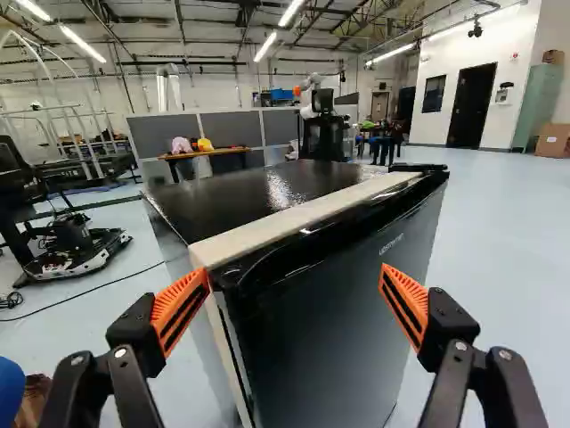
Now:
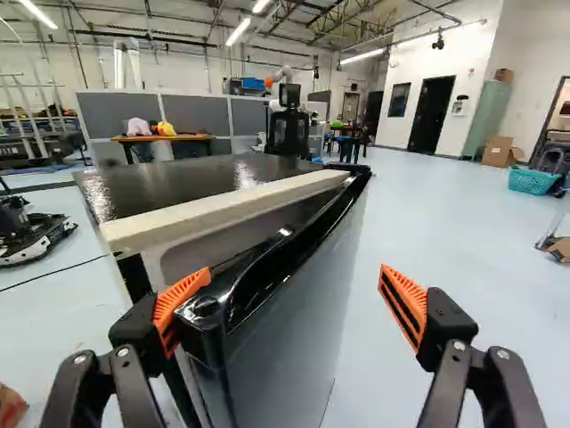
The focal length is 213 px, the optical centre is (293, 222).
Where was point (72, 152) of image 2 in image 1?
[124, 171]
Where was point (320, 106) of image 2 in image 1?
[350, 109]
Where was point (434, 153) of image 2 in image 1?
[478, 147]
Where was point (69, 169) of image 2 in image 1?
[122, 187]
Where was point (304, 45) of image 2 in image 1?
[329, 51]
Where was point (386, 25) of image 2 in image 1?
[414, 19]
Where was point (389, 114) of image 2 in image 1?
[423, 110]
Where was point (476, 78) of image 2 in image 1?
[521, 63]
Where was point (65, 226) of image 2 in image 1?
[121, 239]
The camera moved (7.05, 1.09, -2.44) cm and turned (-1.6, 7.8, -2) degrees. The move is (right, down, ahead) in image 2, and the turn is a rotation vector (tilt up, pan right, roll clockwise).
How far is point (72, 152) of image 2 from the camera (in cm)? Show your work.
Same point in image 1: (124, 171)
Lens distortion: too large to triangulate
Estimated depth ≈ 409.0 cm
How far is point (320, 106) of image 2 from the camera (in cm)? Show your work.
Same point in image 1: (350, 109)
Lens distortion: small
With the camera's turn undone = (350, 109) rotated by (1.6, -7.8, 2) degrees = (324, 106)
Shift in x = 324 - 320 = 4 px, too small to triangulate
Estimated depth ≈ 379.3 cm
